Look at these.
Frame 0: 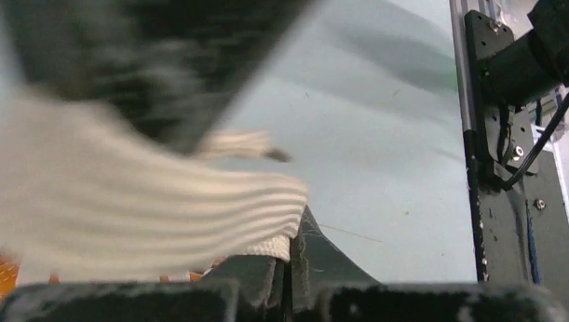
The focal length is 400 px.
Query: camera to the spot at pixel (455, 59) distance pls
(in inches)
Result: 17.1 inches
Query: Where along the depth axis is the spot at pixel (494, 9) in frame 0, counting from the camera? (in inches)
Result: 19.5 inches
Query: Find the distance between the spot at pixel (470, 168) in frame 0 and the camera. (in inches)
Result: 14.9 inches
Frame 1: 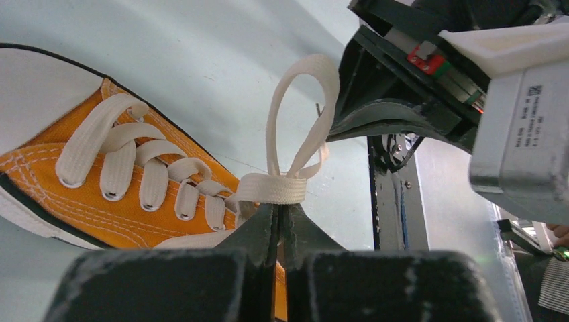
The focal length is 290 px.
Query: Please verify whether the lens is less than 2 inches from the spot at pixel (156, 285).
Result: yes
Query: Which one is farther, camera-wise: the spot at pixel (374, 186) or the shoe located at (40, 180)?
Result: the spot at pixel (374, 186)
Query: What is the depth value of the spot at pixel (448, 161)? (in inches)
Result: 23.2 inches
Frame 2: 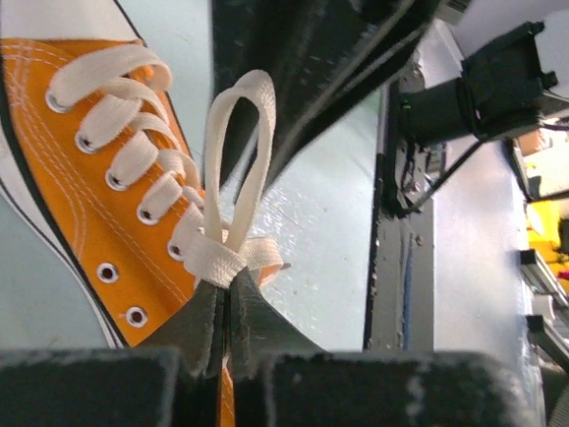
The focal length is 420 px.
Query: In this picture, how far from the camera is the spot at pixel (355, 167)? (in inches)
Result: 15.7 inches
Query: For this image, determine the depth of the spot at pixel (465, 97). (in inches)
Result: 17.1 inches
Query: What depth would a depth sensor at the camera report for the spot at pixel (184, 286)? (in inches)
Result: 6.3 inches
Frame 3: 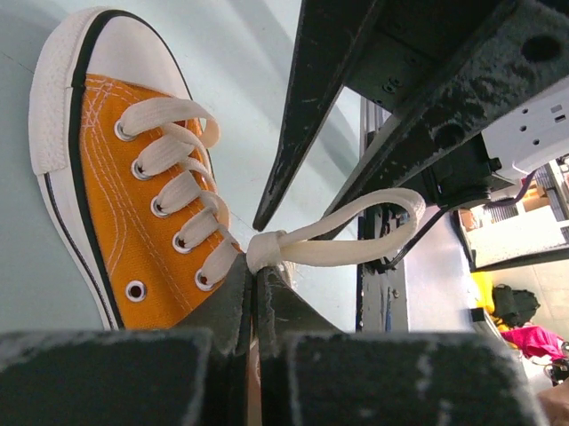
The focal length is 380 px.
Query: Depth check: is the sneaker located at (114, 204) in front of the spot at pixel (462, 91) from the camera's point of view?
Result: no
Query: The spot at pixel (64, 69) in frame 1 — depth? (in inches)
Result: 5.4 inches
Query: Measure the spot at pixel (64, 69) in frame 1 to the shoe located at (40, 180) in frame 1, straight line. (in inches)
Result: 2.3 inches
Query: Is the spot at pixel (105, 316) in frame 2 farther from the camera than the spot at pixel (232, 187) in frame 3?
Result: no
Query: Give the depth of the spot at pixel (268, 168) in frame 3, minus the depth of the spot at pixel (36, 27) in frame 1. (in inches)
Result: 5.7 inches
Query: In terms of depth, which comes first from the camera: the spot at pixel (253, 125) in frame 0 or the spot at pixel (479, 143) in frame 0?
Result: the spot at pixel (253, 125) in frame 0
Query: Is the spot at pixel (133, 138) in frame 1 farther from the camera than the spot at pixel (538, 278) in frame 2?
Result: no
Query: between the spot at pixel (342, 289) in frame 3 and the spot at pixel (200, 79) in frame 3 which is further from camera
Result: the spot at pixel (342, 289) in frame 3
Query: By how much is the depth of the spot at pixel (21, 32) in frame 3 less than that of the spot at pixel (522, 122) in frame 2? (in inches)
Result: 9.2 inches
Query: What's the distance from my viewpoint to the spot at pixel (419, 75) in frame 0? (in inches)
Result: 15.7 inches
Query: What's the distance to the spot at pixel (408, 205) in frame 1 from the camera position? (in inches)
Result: 16.1 inches
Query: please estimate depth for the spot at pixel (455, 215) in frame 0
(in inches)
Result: 13.7 inches
